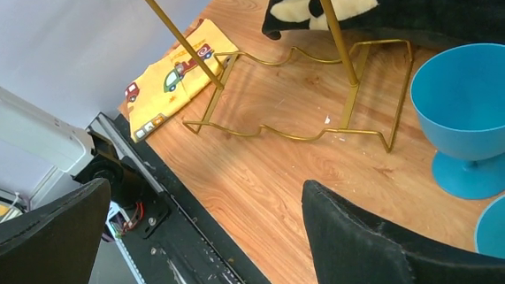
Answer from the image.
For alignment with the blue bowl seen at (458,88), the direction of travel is right.
